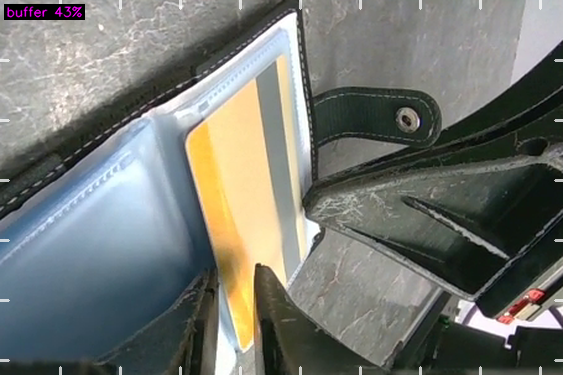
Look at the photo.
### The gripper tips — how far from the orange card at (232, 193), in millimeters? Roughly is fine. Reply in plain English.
Around 27 millimetres to the orange card at (232, 193).

